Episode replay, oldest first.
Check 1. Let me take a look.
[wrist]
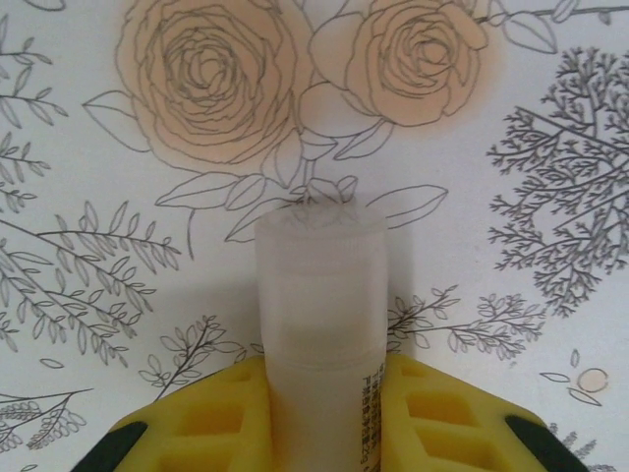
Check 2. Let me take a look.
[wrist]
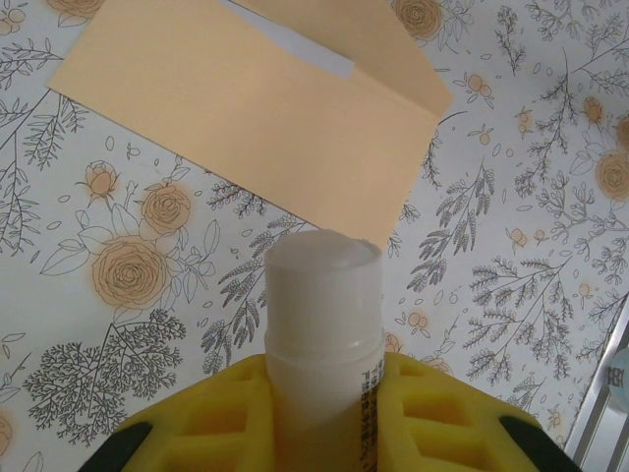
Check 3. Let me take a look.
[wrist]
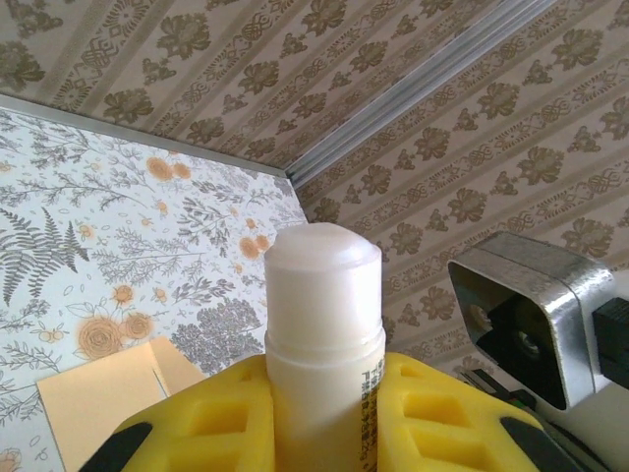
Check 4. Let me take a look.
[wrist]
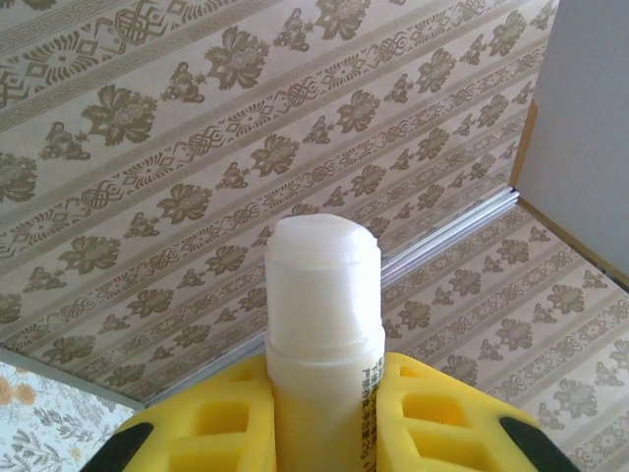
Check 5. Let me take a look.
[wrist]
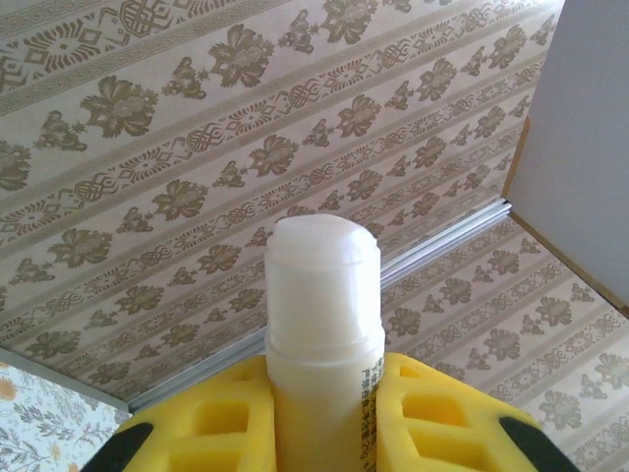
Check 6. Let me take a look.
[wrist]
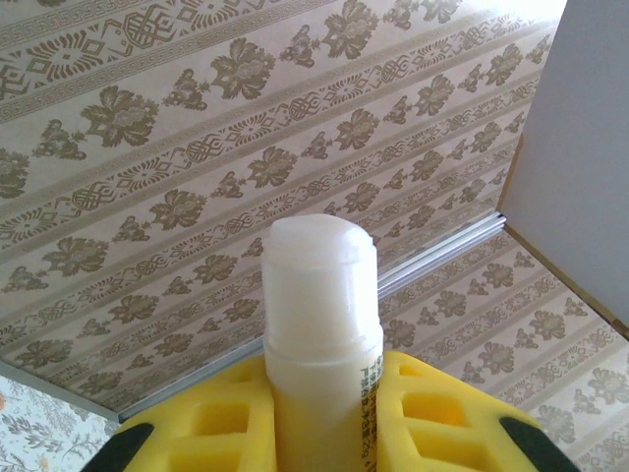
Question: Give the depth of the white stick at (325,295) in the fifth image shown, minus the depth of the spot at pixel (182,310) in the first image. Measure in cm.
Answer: -2.5 centimeters

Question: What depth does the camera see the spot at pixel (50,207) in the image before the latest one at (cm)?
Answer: 42.5 centimeters

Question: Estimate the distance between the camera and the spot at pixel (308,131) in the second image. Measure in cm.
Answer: 24.5 centimeters

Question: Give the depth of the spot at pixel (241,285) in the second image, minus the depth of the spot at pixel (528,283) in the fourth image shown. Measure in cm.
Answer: -58.4 centimeters

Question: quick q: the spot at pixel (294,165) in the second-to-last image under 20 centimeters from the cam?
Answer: Nope

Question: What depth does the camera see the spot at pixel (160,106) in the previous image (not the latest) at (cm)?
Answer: 41.0 centimeters

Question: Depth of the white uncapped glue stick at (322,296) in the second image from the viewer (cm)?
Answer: 6.7 centimeters

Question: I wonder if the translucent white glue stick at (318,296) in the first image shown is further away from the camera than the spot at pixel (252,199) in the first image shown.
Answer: Nope

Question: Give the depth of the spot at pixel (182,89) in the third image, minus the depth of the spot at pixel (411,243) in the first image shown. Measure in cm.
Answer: 46.6 centimeters

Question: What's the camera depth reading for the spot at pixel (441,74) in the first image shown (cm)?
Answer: 7.8 centimeters

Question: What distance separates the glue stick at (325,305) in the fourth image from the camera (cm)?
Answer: 7.1 centimeters

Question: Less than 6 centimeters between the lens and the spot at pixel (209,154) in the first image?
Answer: Nope

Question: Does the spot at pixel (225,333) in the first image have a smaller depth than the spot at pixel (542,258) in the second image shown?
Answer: Yep

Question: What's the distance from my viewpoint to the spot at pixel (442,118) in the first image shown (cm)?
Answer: 8.0 centimeters

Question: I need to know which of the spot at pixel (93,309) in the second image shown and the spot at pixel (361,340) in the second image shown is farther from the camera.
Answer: The spot at pixel (93,309) in the second image shown

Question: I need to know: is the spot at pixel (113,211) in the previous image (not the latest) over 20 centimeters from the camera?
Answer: Yep

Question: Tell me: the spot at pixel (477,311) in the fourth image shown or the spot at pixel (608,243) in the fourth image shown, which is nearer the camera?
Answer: The spot at pixel (477,311) in the fourth image shown

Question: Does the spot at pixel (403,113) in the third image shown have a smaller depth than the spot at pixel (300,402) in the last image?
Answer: Nope

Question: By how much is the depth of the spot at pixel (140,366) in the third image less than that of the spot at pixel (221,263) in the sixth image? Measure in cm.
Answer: 21.6 centimeters

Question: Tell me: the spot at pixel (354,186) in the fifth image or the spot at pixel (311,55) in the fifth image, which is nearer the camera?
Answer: The spot at pixel (311,55) in the fifth image

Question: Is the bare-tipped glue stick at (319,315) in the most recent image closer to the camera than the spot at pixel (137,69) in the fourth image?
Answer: Yep

